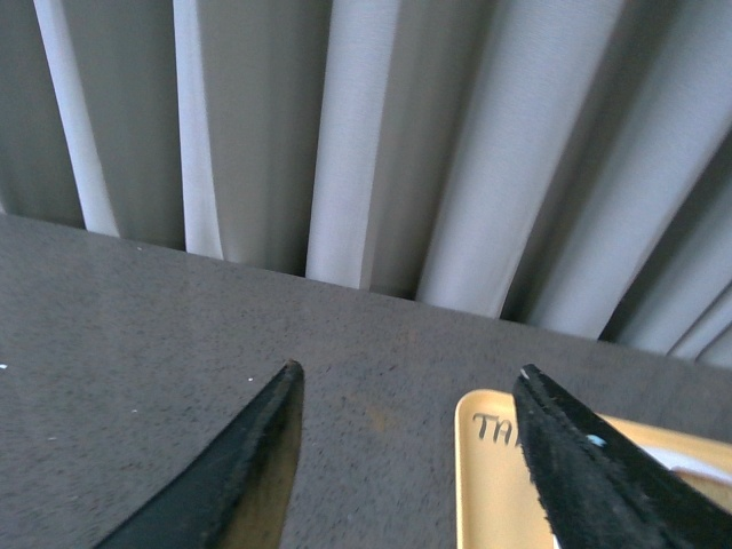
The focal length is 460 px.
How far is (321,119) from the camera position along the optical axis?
41.0cm

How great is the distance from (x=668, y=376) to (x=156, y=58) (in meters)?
0.59

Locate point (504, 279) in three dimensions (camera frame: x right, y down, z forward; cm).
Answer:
(14.0, -0.1, 45.8)

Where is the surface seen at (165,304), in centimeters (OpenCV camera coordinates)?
(-18.9, 2.3, 42.8)

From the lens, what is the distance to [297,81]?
1.311ft

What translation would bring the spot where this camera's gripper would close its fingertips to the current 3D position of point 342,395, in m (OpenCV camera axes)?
(-0.028, 0.072, 0.269)

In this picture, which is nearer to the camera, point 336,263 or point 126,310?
point 126,310

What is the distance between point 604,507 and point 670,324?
48.9cm

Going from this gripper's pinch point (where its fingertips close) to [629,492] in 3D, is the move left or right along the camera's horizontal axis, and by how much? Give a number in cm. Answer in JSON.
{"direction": "right", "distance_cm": 2.8}

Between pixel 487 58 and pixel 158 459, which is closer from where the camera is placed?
pixel 158 459

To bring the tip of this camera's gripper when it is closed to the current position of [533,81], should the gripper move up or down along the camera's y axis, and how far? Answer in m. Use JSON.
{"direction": "up", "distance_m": 0.174}

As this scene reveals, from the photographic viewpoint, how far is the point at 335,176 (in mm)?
420

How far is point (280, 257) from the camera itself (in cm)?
51.2

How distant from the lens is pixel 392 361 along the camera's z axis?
1.363 feet

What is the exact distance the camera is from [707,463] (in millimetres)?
371

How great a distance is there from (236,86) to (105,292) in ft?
0.74

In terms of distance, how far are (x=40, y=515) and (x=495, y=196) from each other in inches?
15.61

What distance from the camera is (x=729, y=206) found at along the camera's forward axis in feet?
1.33

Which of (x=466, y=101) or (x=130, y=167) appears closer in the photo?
(x=466, y=101)

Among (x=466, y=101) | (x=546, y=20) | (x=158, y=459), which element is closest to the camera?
(x=158, y=459)

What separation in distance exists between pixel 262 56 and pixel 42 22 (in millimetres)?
178

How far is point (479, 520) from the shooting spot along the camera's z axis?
0.29m

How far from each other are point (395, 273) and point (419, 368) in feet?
0.43

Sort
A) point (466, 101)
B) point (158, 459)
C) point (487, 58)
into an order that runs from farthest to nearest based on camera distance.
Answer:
1. point (466, 101)
2. point (487, 58)
3. point (158, 459)

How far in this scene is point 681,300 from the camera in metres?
0.45

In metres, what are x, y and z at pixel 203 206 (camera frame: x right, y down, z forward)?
(-0.158, -0.072, 0.442)

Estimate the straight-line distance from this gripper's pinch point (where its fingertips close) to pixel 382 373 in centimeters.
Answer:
30.4
